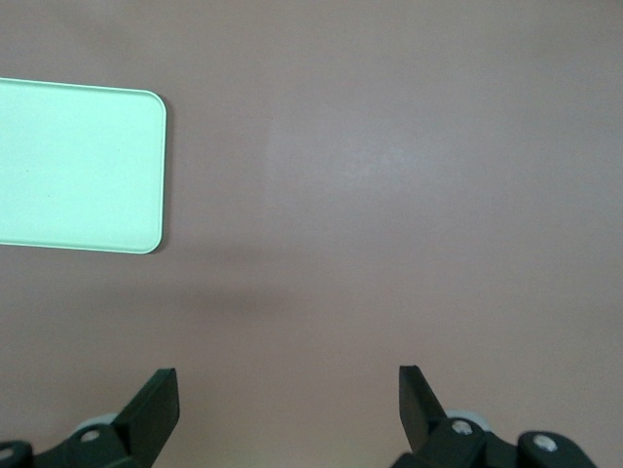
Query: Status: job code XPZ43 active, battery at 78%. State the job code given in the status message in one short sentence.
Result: The job code is XPZ43.
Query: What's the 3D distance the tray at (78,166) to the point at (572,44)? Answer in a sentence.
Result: It comes to 840 millimeters.
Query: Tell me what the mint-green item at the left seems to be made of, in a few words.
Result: Smooth, probably plastic
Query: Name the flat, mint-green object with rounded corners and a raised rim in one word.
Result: Tray
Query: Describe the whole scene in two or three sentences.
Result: A mint-green rectangular tray with rounded corners lies on a plain greyish-brown surface, partly cut off by the left edge of the view. Two black gripper fingers with visible screws reach in from the bottom. The rest of the surface is empty, with a soft patch of reflected light.
